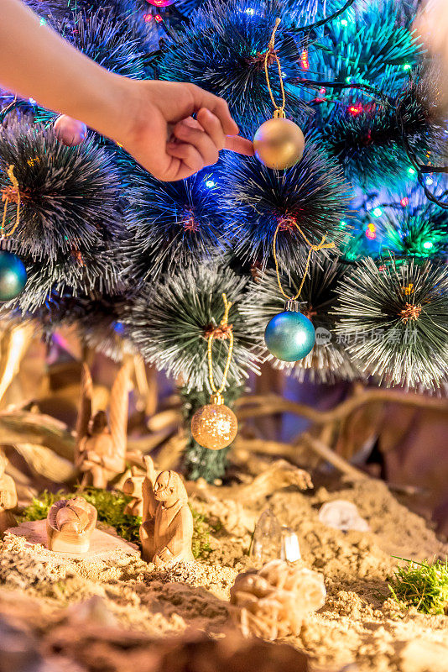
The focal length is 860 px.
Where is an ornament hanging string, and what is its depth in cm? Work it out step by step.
Location: (210, 343)
Edges: (216, 396), (225, 294)
Apparent size = √((225 − 216)² + (396 − 294)²) = 102 px
Actual size ≈ 8.6 cm
Distance from the camera = focal length × actual size ÷ apparent size = 860 × 8.6 ÷ 102 = 72.5 cm
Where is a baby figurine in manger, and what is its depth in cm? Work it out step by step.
Location: (70, 526)
Edges: (62, 552), (80, 497)
Apparent size = √((80 − 62)² + (552 − 497)²) = 58 px
Actual size ≈ 4.6 cm
Distance from the camera = focal length × actual size ÷ apparent size = 860 × 4.6 ÷ 58 = 68.2 cm
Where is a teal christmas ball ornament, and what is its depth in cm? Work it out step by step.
Location: (289, 336)
Edges: (275, 356), (304, 315)
Apparent size = √((304 − 275)² + (356 − 315)²) = 50 px
Actual size ≈ 3.8 cm
Distance from the camera = focal length × actual size ÷ apparent size = 860 × 3.8 ÷ 50 = 65.4 cm
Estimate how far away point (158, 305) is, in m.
0.746
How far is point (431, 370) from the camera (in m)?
0.694
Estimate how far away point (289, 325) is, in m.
0.649
